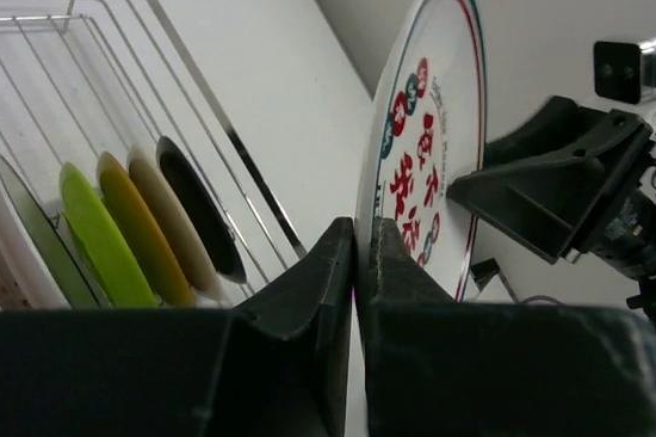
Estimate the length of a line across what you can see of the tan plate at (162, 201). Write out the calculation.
Actual span ≈ 13.5 cm
Edge pixels: (132, 148), (217, 300)
Span in pixels = √((217 - 132)² + (300 - 148)²) = 174 px
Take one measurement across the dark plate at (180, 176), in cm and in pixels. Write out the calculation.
Actual span ≈ 13.9 cm
Edge pixels: (161, 138), (241, 282)
Span in pixels = √((241 - 161)² + (282 - 138)²) = 165 px
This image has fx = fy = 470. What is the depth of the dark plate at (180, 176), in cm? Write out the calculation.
Depth = focal length × actual span / span in pixels = 470 × 13.9 / 165 = 39.6 cm
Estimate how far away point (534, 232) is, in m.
0.27
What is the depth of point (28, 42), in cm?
44.2
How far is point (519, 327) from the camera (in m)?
0.03
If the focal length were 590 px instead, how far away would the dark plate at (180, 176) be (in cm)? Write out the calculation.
Depth = focal length × actual span / span in pixels = 590 × 13.9 / 165 = 49.7 cm
